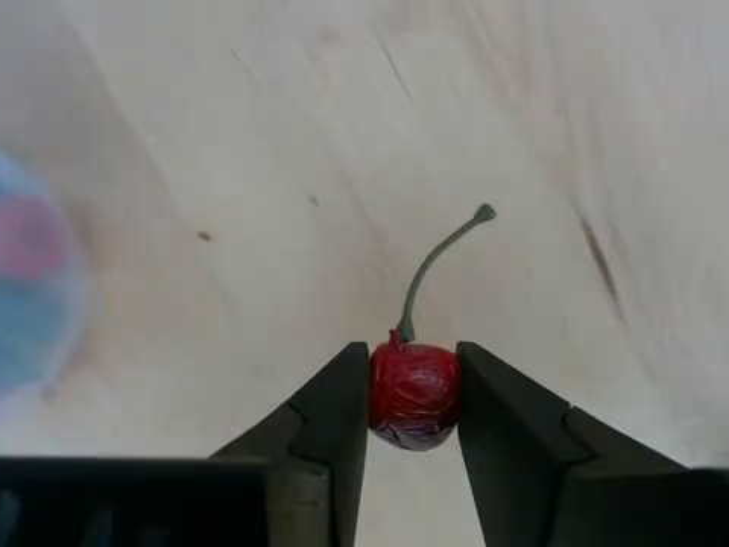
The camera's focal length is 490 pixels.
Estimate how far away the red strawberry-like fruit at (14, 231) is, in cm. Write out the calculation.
True size ≈ 2.4 cm
Opposite edges: (9, 278), (19, 196)
Size in pixels = √((19 − 9)² + (278 − 196)²) = 83 px
Distance = focal length × true size / size in pixels = 490 × 2.4 / 83 = 14.2 cm
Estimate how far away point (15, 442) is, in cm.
14.9
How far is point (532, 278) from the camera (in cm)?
13.5
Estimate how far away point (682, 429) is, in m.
0.135
